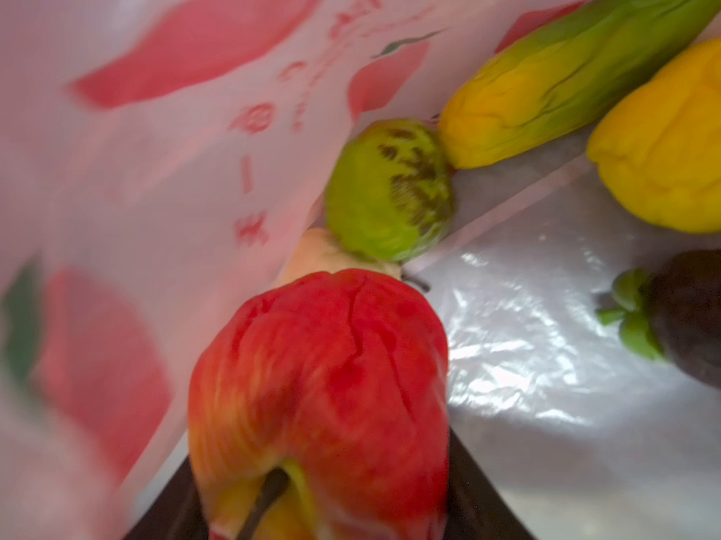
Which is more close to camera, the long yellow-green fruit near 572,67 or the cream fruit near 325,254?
Looks like the long yellow-green fruit.

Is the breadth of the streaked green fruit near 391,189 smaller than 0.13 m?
Yes.

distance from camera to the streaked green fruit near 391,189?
Estimated at 16.4 cm.

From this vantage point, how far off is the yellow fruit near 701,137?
Roughly 12.1 cm.

